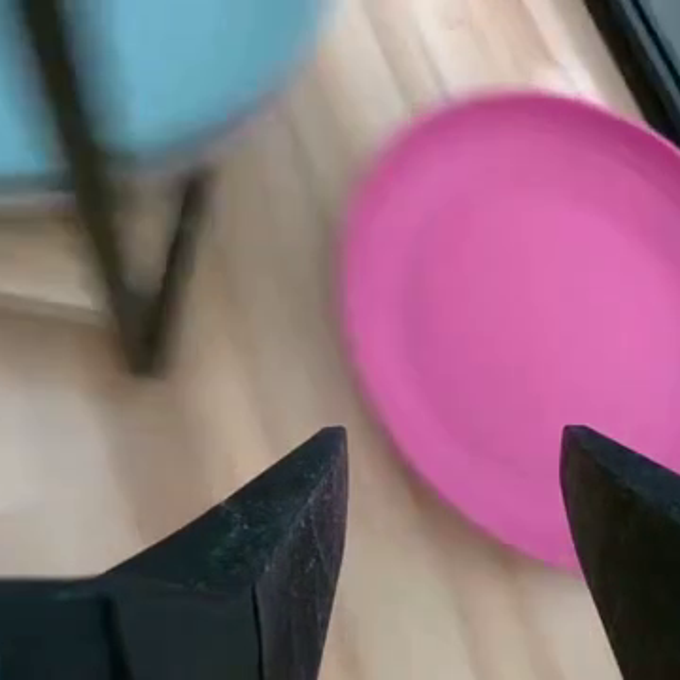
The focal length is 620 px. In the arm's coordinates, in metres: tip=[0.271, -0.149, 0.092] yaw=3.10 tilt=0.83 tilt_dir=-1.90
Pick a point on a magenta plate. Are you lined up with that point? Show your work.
Magenta plate: pixel (578, 322)
Where the gripper would land if lowered vertically: (343, 527)
Gap right in the image ≈ 0.095 m
Gap up in the image ≈ 0.087 m
Image right, in the arm's axes = (cos(yaw), sin(yaw)) = (cos(3.10), sin(3.10)) = (-0.999, 0.042)
Image up, in the arm's axes = (-sin(yaw), cos(yaw)) = (-0.042, -0.999)
Move = gap right × image right + gap up × image up = 0.095 × (-0.999, 0.042) + 0.087 × (-0.042, -0.999) = (-0.099, -0.083) m
Goal = tip + move = (0.271, -0.149) + (-0.099, -0.083) = (0.172, -0.232) m
Length of the move = √((-0.099)² + (-0.083)²) = 0.129 m
Lined up (within 0.02 m)? 0.129 ≥ 0.02, so no
